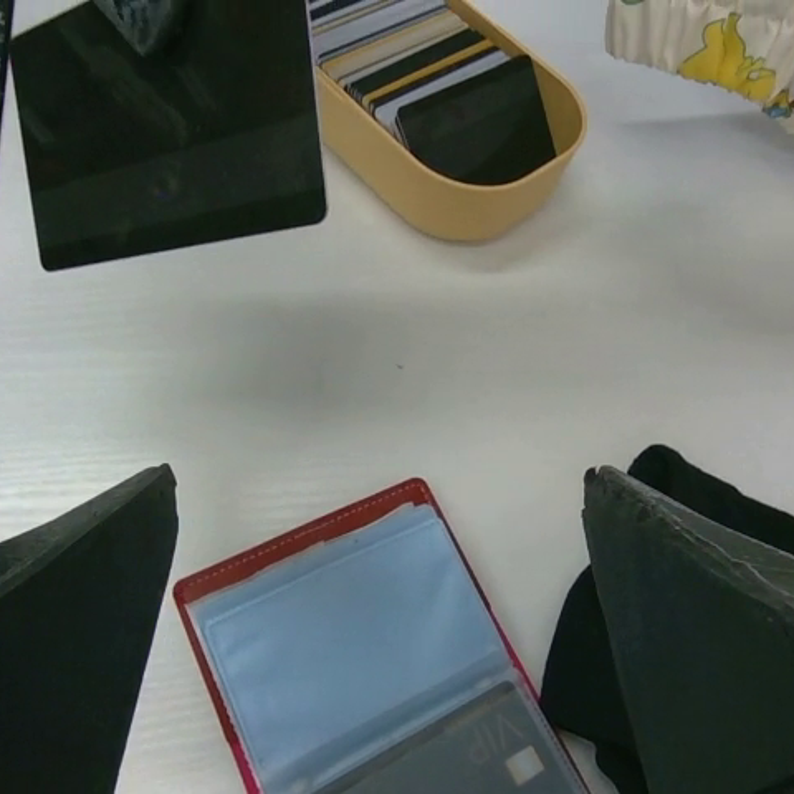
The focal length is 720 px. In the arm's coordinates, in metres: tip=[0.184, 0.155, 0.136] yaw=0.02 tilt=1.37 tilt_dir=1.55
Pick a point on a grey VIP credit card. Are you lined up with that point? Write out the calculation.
Grey VIP credit card: pixel (483, 751)
Where the gripper would land if lowered vertically: (326, 600)
Gap right in the image ≈ 0.054 m
Gap up in the image ≈ -0.049 m
Image right, in the arm's axes = (cos(yaw), sin(yaw)) = (cos(0.02), sin(0.02)) = (1.000, 0.020)
Image up, in the arm's axes = (-sin(yaw), cos(yaw)) = (-0.020, 1.000)
Move = gap right × image right + gap up × image up = 0.054 × (1.000, 0.020) + (-0.049) × (-0.020, 1.000) = (0.055, -0.048) m
Target = tip + move = (0.184, 0.155) + (0.055, -0.048) = (0.239, 0.107) m
Length of the move = √(0.055² + (-0.048)²) = 0.073 m
Lined up (within 0.02 m)? 0.073 ≥ 0.02, so no
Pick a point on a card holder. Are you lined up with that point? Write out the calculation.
Card holder: pixel (371, 690)
Where the gripper would land if lowered vertically: (326, 600)
Gap right in the image ≈ 0.016 m
Gap up in the image ≈ -0.029 m
Image right, in the arm's axes = (cos(yaw), sin(yaw)) = (cos(0.02), sin(0.02)) = (1.000, 0.020)
Image up, in the arm's axes = (-sin(yaw), cos(yaw)) = (-0.020, 1.000)
Move = gap right × image right + gap up × image up = 0.016 × (1.000, 0.020) + (-0.029) × (-0.020, 1.000) = (0.017, -0.029) m
Target = tip + move = (0.184, 0.155) + (0.017, -0.029) = (0.201, 0.126) m
Length of the move = √(0.017² + (-0.029)²) = 0.034 m
Lined up (within 0.02 m)? 0.034 ≥ 0.02, so no
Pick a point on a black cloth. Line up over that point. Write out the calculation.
Black cloth: pixel (581, 693)
Where the gripper would land if lowered vertically: (326, 600)
Gap right in the image ≈ 0.090 m
Gap up in the image ≈ -0.030 m
Image right, in the arm's axes = (cos(yaw), sin(yaw)) = (cos(0.02), sin(0.02)) = (1.000, 0.020)
Image up, in the arm's axes = (-sin(yaw), cos(yaw)) = (-0.020, 1.000)
Move = gap right × image right + gap up × image up = 0.090 × (1.000, 0.020) + (-0.030) × (-0.020, 1.000) = (0.091, -0.028) m
Target = tip + move = (0.184, 0.155) + (0.091, -0.028) = (0.275, 0.127) m
Length of the move = √(0.091² + (-0.028)²) = 0.095 m
Lined up before moving (within 0.02 m)? 0.095 ≥ 0.02, so no
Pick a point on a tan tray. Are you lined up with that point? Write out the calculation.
Tan tray: pixel (454, 210)
Where the gripper would land if lowered vertically: (326, 600)
Gap right in the image ≈ 0.049 m
Gap up in the image ≈ 0.169 m
Image right, in the arm's axes = (cos(yaw), sin(yaw)) = (cos(0.02), sin(0.02)) = (1.000, 0.020)
Image up, in the arm's axes = (-sin(yaw), cos(yaw)) = (-0.020, 1.000)
Move = gap right × image right + gap up × image up = 0.049 × (1.000, 0.020) + 0.169 × (-0.020, 1.000) = (0.046, 0.170) m
Target = tip + move = (0.184, 0.155) + (0.046, 0.170) = (0.230, 0.325) m
Length of the move = √(0.046² + 0.170²) = 0.176 m
Lined up (within 0.02 m)? 0.176 ≥ 0.02, so no
